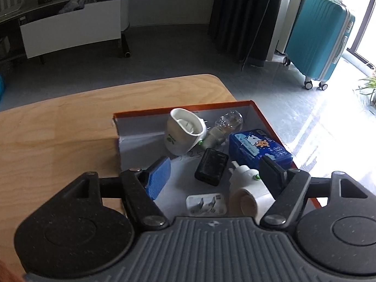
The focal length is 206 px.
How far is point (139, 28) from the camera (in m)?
1.316
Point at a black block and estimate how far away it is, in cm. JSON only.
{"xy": [211, 166], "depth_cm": 24.3}
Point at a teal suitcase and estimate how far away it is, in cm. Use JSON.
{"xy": [318, 36], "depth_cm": 103.2}
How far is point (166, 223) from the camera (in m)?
0.060
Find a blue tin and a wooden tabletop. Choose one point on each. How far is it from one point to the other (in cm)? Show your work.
Blue tin: pixel (259, 149), depth: about 23.9 cm
Wooden tabletop: pixel (57, 129), depth: about 25.6 cm
Gap across the image: about 30.5 cm
Depth gap = 25.6 - 23.9 = 1.7 cm
Straight-line distance = sqrt(gap across the image^2 + depth gap^2) = sqrt(30.5^2 + 1.7^2) = 30.5 cm
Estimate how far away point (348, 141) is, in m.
0.921
